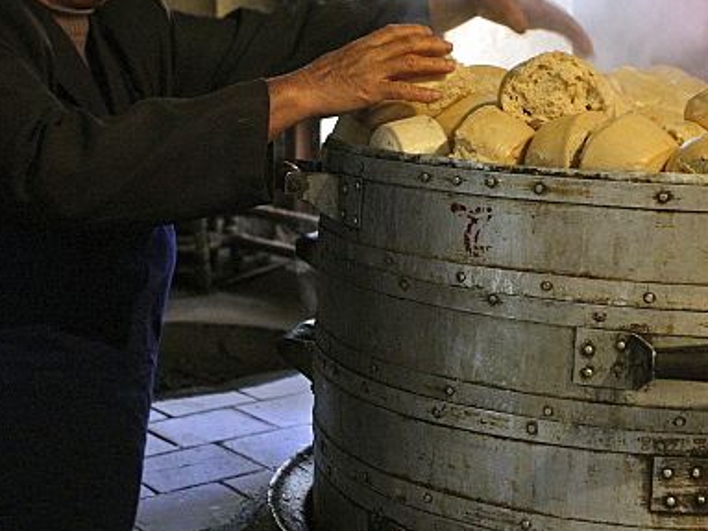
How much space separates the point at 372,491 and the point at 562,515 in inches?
17.6

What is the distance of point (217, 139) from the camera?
6.55 ft

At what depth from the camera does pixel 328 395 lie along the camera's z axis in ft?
7.85

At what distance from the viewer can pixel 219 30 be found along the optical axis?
3.00 meters

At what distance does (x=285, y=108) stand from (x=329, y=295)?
0.48 metres

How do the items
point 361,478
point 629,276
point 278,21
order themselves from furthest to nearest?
point 278,21
point 361,478
point 629,276

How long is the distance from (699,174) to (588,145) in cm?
25

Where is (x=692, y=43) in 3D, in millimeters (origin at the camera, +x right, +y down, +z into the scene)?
(1241, -814, 3877)

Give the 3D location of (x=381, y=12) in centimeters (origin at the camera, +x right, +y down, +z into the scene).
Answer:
(8, -72, 308)

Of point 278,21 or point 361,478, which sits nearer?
point 361,478

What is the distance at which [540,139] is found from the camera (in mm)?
2059

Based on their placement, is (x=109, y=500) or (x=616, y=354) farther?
(x=109, y=500)

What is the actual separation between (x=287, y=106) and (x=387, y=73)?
0.20m

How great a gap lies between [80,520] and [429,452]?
34.7 inches

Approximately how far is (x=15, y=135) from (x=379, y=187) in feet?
2.12

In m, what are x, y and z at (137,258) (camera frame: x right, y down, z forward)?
(-0.47, -0.02, 2.55)

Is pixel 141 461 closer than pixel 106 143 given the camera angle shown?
No

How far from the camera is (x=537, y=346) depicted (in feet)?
6.22

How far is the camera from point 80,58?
250 cm

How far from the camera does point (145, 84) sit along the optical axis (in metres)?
2.78

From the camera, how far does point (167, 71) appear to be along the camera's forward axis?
9.43ft

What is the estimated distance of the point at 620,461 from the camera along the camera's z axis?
1858 millimetres

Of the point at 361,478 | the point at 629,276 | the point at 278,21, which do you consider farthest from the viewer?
the point at 278,21
